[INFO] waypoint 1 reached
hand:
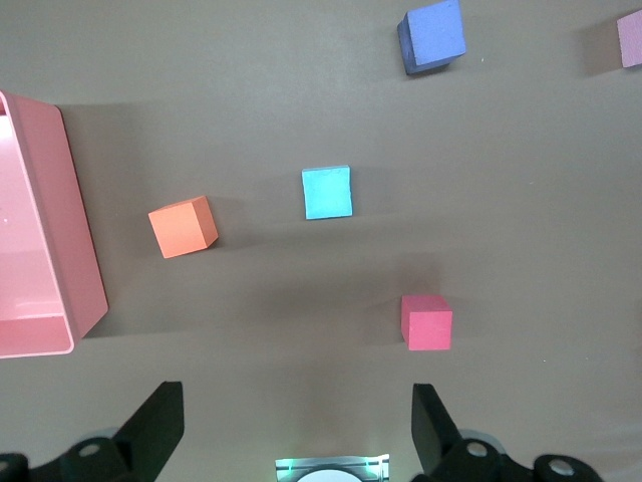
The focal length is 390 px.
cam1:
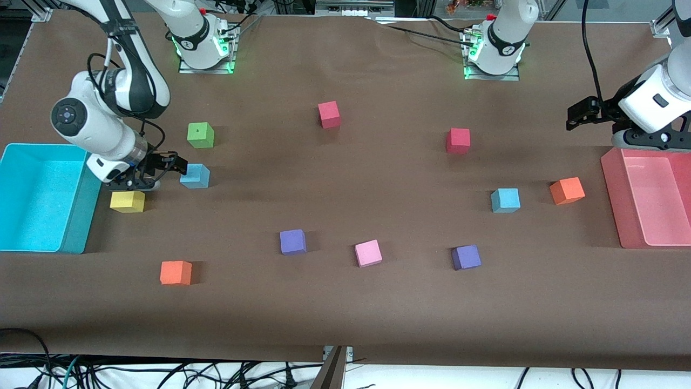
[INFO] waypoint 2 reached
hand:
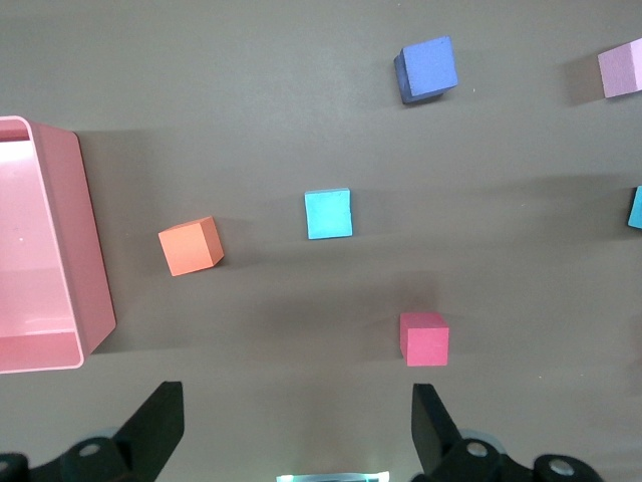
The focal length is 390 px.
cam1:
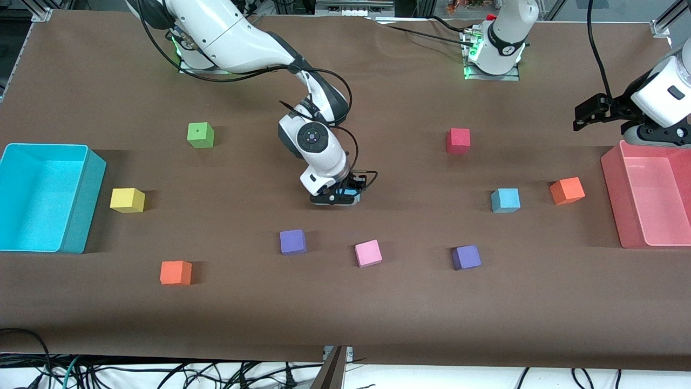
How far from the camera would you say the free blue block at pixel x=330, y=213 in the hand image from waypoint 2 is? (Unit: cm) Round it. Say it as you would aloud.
fifty-one centimetres
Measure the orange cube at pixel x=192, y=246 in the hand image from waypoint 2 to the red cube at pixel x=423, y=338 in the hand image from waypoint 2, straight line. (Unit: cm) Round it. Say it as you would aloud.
thirty-four centimetres
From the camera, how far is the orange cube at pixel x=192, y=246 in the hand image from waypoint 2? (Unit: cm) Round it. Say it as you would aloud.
fifty-two centimetres
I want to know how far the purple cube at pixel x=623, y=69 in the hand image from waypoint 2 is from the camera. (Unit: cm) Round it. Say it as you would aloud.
fifty centimetres
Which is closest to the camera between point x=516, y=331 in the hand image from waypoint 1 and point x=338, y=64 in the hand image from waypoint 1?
point x=338, y=64 in the hand image from waypoint 1
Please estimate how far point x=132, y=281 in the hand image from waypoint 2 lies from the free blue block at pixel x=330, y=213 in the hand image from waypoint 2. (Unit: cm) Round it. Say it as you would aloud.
thirty-three centimetres
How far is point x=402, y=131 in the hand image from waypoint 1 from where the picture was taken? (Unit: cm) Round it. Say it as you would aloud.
fifty-two centimetres
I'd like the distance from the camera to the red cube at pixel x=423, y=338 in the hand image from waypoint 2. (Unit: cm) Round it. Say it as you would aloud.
fifty-five centimetres
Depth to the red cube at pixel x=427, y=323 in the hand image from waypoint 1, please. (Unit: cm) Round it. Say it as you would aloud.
fifty-three centimetres
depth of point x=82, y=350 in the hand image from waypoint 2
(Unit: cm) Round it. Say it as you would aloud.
fifty-one centimetres
